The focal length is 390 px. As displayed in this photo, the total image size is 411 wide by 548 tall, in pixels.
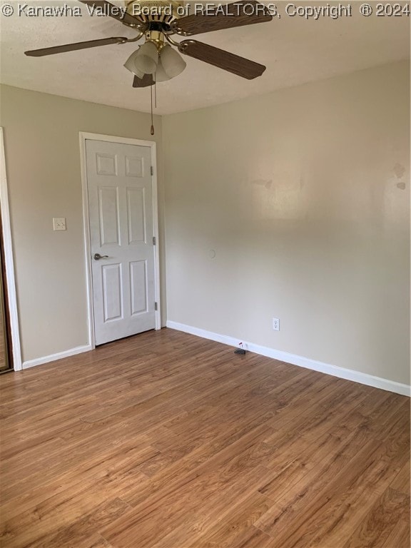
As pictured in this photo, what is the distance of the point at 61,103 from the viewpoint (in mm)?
3551

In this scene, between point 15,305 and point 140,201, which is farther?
point 140,201

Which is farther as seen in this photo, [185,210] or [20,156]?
[185,210]

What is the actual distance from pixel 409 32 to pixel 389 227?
1234mm

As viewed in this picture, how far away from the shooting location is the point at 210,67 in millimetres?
2764

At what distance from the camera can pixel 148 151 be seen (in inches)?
170

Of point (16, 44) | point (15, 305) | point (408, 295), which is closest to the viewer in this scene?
point (16, 44)

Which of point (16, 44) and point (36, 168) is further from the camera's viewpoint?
point (36, 168)

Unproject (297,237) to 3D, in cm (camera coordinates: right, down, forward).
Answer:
(80, -32, 344)

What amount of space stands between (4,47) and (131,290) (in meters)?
2.52

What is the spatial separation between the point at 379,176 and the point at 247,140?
130 centimetres

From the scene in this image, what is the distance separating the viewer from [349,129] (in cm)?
303

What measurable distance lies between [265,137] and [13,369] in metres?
3.06

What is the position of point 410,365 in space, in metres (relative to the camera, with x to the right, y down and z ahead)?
(1.52, 0.68, 2.91)

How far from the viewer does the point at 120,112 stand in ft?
13.1

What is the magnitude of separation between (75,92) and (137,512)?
322 centimetres

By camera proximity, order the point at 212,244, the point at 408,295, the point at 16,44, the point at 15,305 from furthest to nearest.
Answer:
the point at 212,244 > the point at 15,305 > the point at 408,295 > the point at 16,44

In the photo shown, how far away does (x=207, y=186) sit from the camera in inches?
161

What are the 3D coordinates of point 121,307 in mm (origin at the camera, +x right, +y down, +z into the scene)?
(-910, 368, 4270)

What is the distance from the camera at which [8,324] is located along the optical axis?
344 centimetres

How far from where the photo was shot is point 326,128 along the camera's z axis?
10.3 ft

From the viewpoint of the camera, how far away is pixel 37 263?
11.6 ft

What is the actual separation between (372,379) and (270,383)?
801 mm
